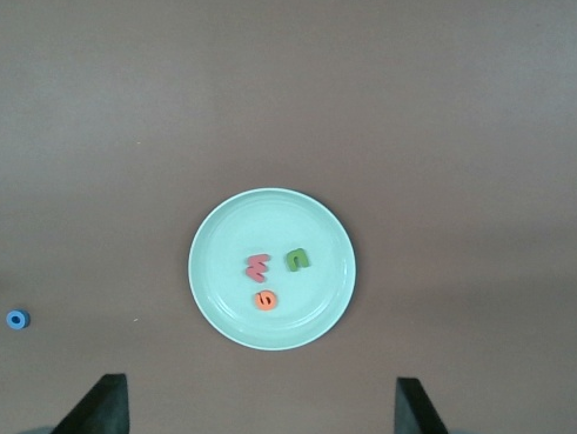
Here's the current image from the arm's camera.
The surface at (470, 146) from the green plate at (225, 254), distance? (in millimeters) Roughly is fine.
318 mm
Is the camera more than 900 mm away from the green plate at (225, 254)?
No
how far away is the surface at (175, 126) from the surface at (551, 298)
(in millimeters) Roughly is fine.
501 mm
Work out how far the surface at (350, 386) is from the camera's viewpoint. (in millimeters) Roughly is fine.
580 mm
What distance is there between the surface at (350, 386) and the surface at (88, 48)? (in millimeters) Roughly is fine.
521 mm
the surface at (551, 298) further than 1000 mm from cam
No
